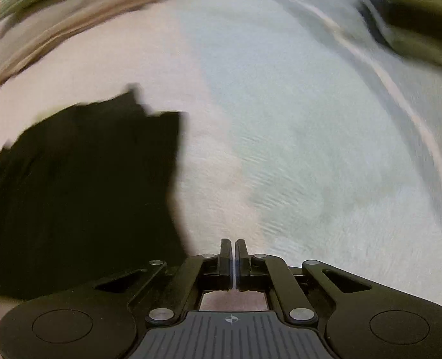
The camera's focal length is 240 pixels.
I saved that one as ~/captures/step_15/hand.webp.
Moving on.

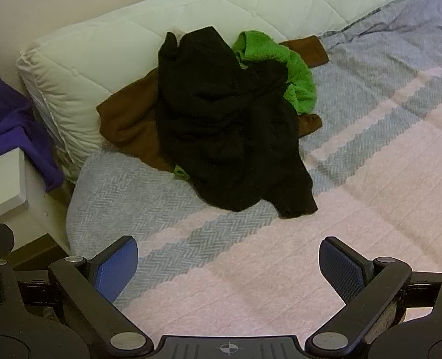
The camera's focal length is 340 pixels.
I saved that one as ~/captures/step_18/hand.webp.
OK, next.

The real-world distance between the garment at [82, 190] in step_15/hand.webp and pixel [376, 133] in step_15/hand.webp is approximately 30.7 centimetres.
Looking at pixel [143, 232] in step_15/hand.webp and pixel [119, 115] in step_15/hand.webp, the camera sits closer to pixel [143, 232] in step_15/hand.webp.
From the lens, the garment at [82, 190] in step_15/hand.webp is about 20.8 centimetres away.
